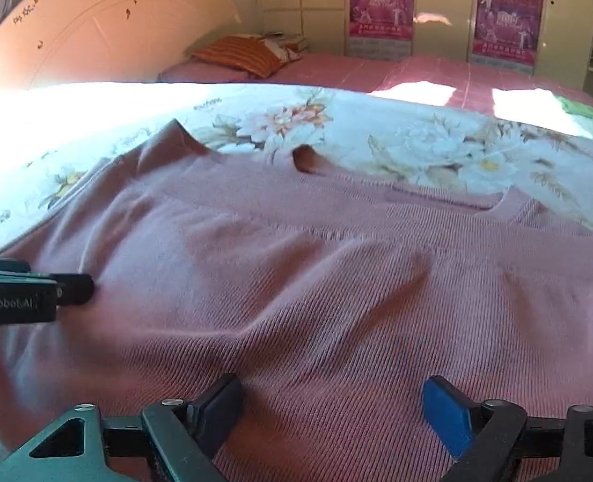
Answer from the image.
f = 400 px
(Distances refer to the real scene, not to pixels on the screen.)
Distance between pixel (591, 58) and pixel (586, 74) please
No need to be exact. Answer in a sentence.
The segment joining pixel (591, 58) and pixel (586, 74) has a length of 13 cm.
Tell me: pixel (277, 422) or pixel (591, 58), which is nearer the camera? Answer in a sentence.
From the camera's viewpoint, the closer of pixel (277, 422) and pixel (591, 58) is pixel (277, 422).
Estimate how far pixel (20, 306) lies from pixel (277, 422) in the physical scene. No need to be exact. Answer in a sentence.
Taking depth into account, pixel (277, 422) and pixel (20, 306) are 14 cm apart.
